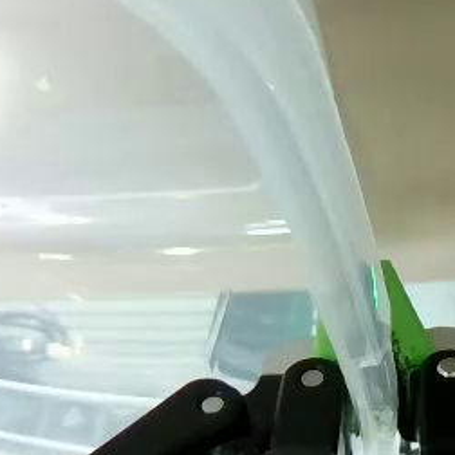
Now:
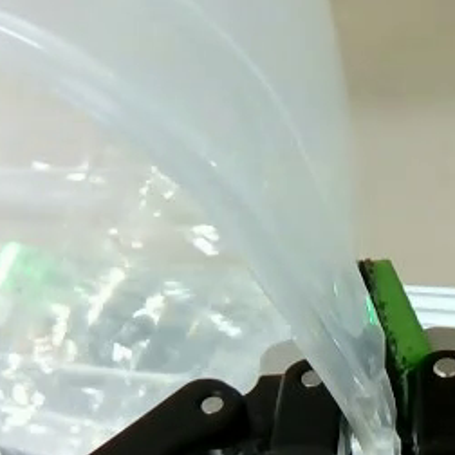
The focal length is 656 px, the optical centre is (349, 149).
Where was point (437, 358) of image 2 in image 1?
on the gripper
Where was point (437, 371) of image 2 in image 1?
on the gripper
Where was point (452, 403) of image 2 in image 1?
on the gripper
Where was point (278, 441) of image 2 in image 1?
on the gripper
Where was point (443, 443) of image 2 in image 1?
on the gripper
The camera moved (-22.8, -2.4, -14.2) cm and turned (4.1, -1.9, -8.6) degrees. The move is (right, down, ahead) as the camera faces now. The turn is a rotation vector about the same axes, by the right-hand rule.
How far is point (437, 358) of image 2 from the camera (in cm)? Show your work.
In image 1: it moves with the camera, so can't triangulate
Estimated depth ~ 11.8 cm
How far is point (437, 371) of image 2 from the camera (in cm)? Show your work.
In image 1: it moves with the camera, so can't triangulate
Estimated depth ~ 11.4 cm
